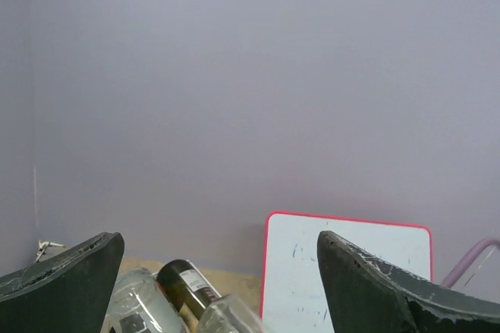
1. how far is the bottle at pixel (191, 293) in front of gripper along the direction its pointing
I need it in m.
That'd be 0.151 meters.
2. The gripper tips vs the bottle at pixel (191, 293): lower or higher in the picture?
The gripper tips are higher in the picture.
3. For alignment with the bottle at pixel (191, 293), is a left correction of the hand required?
yes
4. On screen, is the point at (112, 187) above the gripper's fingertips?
Yes.
